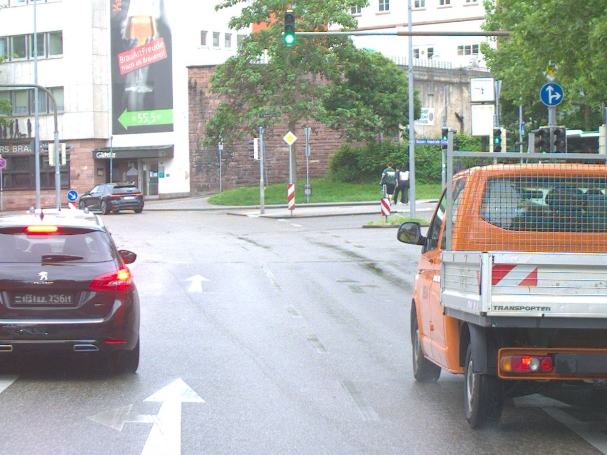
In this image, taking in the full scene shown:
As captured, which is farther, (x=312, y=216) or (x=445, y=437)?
(x=312, y=216)

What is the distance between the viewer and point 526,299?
10673 mm

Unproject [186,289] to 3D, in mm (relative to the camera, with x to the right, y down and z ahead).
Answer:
(-2066, 1097, 30461)

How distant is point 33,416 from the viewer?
1293 cm

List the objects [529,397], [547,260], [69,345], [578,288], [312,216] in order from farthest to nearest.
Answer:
[312,216]
[69,345]
[547,260]
[529,397]
[578,288]

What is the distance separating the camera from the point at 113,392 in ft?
47.3

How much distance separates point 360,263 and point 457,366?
25.7 m

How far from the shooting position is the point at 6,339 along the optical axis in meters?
14.3

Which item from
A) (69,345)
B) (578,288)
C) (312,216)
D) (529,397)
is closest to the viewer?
(578,288)

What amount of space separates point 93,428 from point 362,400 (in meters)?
2.74

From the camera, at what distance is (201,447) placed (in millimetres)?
11198

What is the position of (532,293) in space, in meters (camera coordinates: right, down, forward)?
(1.41, 0.40, 10.64)

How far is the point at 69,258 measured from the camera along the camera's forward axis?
1462 centimetres

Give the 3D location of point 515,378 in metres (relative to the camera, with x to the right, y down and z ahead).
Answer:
(1.40, 0.99, 11.39)

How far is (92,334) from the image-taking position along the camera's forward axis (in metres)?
14.4

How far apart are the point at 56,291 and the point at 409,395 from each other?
10.2 feet

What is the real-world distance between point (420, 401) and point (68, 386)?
3.06 metres

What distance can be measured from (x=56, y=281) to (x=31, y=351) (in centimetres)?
62

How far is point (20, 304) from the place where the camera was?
14.3 m

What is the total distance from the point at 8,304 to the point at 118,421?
237 centimetres

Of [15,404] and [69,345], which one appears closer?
[15,404]

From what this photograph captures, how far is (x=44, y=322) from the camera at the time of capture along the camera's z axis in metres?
14.4

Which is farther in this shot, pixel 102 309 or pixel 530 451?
pixel 102 309
